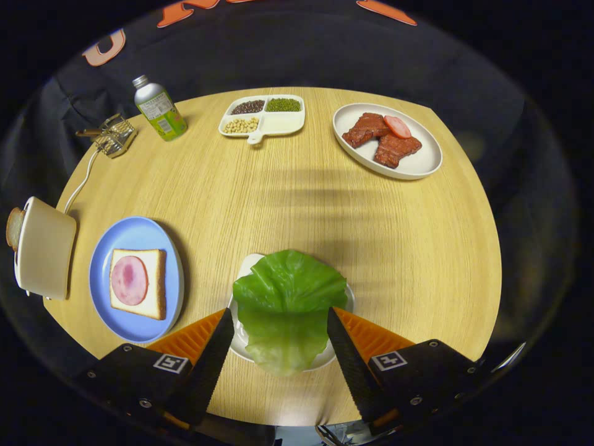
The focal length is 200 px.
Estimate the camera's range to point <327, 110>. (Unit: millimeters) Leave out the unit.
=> 354
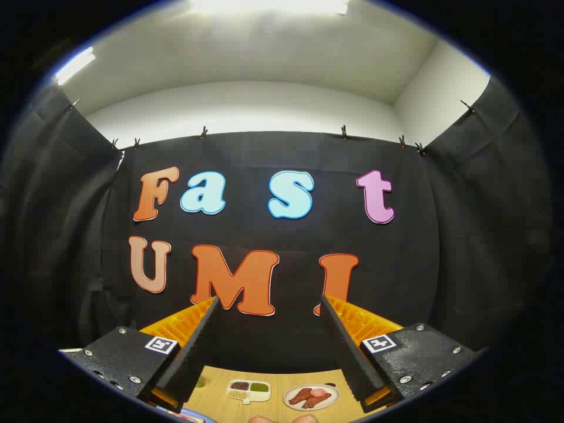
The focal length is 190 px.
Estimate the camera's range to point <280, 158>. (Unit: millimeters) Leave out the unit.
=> 839
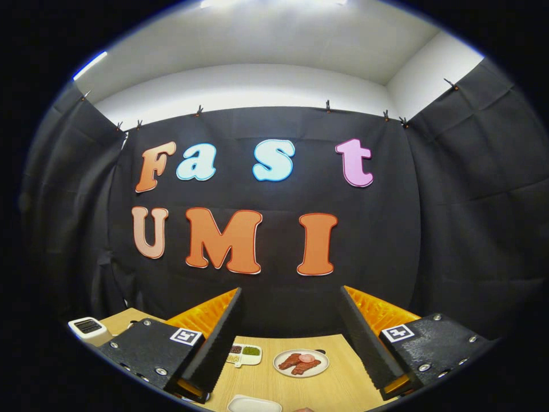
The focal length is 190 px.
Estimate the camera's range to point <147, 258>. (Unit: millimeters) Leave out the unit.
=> 848
